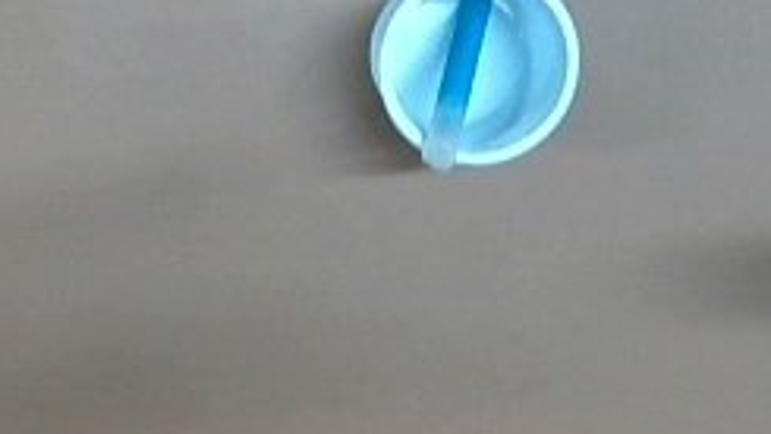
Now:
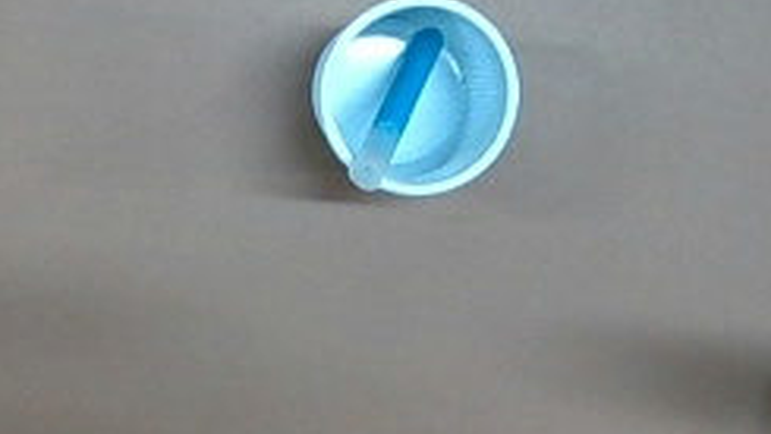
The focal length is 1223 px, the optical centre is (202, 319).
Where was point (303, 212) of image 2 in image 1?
[378, 186]
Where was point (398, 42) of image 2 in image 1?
[447, 6]
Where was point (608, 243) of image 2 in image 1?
[693, 161]
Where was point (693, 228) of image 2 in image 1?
out of view
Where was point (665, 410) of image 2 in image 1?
out of view
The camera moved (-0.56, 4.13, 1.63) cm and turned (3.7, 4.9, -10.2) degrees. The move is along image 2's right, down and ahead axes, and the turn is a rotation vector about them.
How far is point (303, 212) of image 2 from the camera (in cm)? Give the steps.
In image 1: (378, 186)
Lens distortion: small
Corrected for the turn = (378, 186) rotated by (-3.7, -4.9, 10.2) degrees = (286, 289)
Disparity in y = 289 - 212 = 77 px
Pixels from centre = 289 - 319 = -30 px
Depth = (focal length * move down - pixels from centre * move ahead) / disparity = (1223 * 4.13 - (-30) * 1.63) / 77 = (5050.99 - (-48.9)) / 77 = 5099.89 / 77 = 66.2 cm
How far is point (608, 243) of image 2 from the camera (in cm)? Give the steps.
In image 1: (693, 161)
Lens distortion: small
Corrected for the turn = (693, 161) rotated by (-3.7, -4.9, 10.2) degrees = (587, 321)
Disparity in y = 321 - 243 = 78 px
Pixels from centre = 321 - 319 = 2 px
Depth = (focal length * move down - pixels from centre * move ahead) / disparity = (1223 * 4.13 - 2 * 1.63) / 78 = (5050.99 - 3.26) / 78 = 5047.73 / 78 = 64.7 cm
